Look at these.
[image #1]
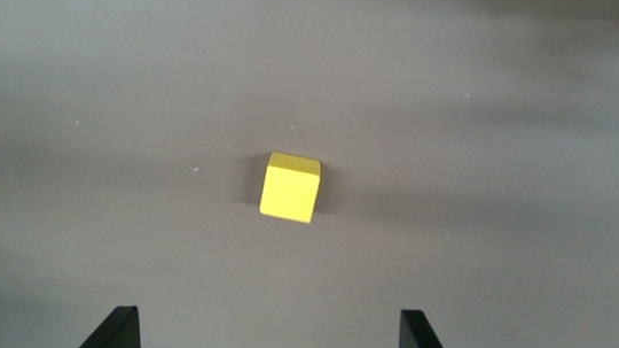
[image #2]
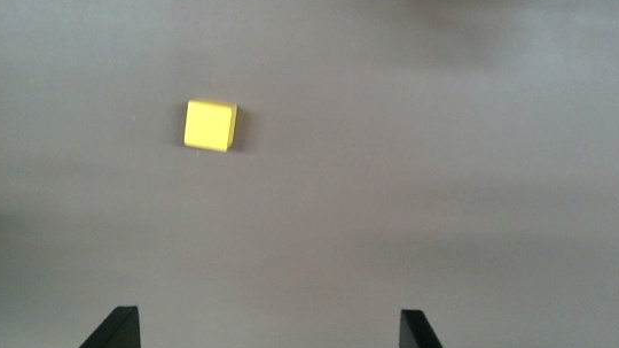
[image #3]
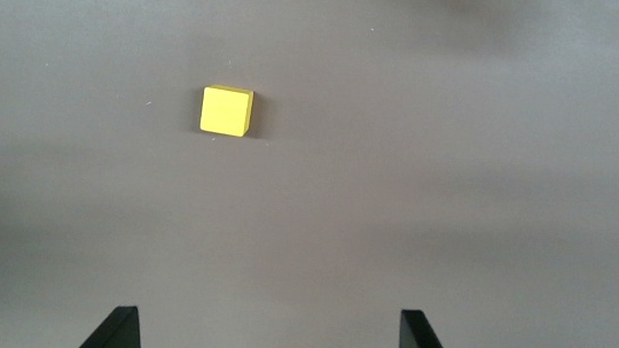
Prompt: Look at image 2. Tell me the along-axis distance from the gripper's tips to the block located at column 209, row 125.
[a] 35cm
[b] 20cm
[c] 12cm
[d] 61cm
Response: [a]

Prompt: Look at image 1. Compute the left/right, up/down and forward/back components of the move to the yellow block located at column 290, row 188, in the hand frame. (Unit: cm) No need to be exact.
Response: 0cm right; 0cm up; 26cm forward

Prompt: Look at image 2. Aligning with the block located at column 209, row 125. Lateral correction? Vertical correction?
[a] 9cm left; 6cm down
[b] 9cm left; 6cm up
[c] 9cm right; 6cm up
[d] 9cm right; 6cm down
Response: [b]

